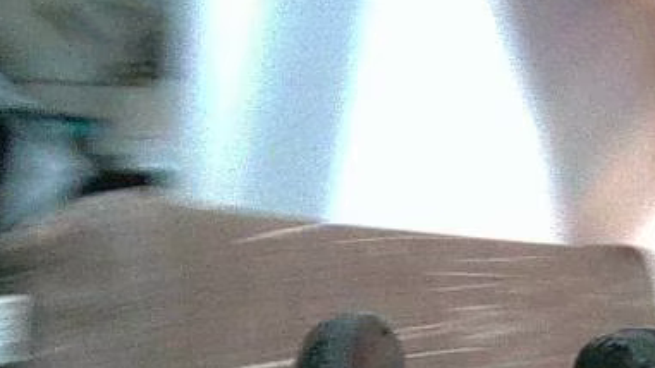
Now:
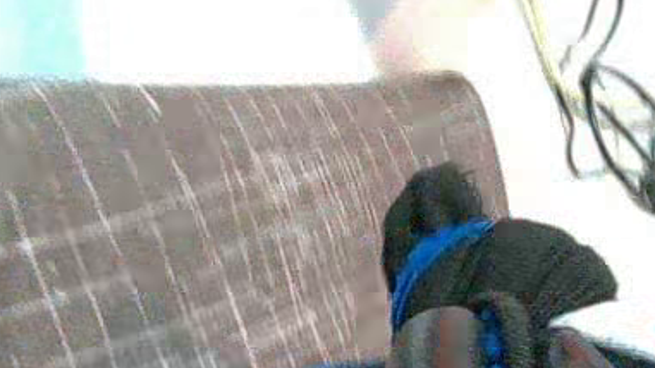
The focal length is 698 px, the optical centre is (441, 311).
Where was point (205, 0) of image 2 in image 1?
[436, 167]
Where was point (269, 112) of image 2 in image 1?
[478, 269]
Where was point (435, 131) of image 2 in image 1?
[614, 300]
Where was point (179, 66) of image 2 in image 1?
[404, 219]
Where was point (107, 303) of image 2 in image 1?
out of view
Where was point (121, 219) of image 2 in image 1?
hidden
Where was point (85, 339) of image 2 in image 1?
out of view
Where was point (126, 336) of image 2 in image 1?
out of view
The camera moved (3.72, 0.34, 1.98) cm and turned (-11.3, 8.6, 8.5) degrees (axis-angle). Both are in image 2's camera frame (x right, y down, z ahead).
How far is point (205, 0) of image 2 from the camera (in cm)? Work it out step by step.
Match in image 1: (436, 167)
Lens distortion: small
Without the rotation = (436, 167) rotated by (11.3, -8.6, -8.5) degrees = (293, 23)
Disparity in x = 293 − 205 = 88 px
Pixels from centre = 293 − 441 = -148 px
Depth = (focal length × move right − pixels from centre × move ahead) / disparity = (698 × 3.72 − (-148) × 1.98) / 88 = (2596.56 − (-293.04)) / 88 = 2889.6 / 88 = 32.8 cm
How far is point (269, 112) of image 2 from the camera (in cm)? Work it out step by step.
Match in image 1: (478, 269)
Lens distortion: small
Without the rotation = (478, 269) rotated by (11.3, -8.6, -8.5) degrees = (355, 130)
Disparity in x = 355 − 269 = 86 px
Pixels from centre = 355 − 441 = -86 px
Depth = (focal length × move right − pixels from centre × move ahead) / disparity = (698 × 3.72 − (-86) × 1.98) / 86 = (2596.56 − (-170.28)) / 86 = 2766.84 / 86 = 32.2 cm
